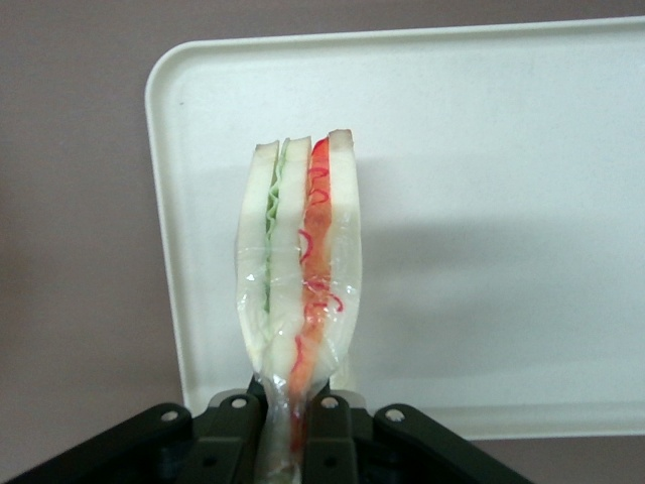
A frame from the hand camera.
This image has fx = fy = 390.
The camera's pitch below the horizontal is 79 degrees.
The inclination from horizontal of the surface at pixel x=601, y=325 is 0 degrees.
